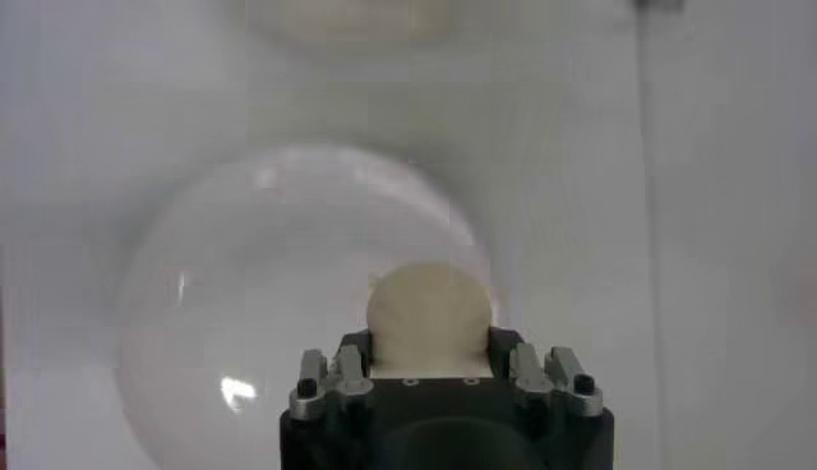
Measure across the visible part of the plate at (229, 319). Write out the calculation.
Real size ≈ 30.5 cm
Edges: (128, 419), (412, 170)
Size in pixels = √((412 - 128)² + (419 - 170)²) = 378 px
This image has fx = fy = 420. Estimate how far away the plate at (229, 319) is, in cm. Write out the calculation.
Depth = focal length · real size / size in pixels = 420 · 30.5 / 378 = 33.9 cm
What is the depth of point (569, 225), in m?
0.429
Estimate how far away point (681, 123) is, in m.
0.458
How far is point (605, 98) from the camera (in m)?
0.440
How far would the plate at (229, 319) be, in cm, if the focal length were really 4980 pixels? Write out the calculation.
Depth = focal length · real size / size in pixels = 4980 · 30.5 / 378 = 401.8 cm
